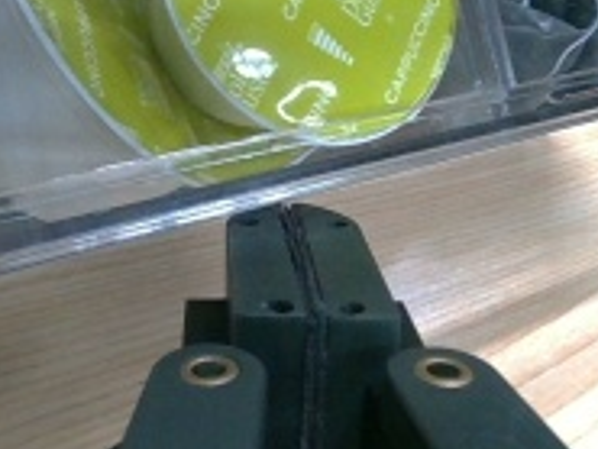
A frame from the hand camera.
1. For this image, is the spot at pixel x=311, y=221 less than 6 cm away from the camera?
nope
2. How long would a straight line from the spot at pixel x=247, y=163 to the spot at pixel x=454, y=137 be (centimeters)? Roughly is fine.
Best guess: 4 cm.
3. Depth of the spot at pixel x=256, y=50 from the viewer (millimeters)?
It's roughly 100 mm from the lens.
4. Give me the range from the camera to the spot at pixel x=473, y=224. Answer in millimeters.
226 mm, roughly.
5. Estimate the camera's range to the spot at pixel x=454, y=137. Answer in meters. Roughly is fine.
Estimated at 0.12 m.
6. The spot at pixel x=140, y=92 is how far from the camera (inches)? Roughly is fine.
Somewhere near 4 in.
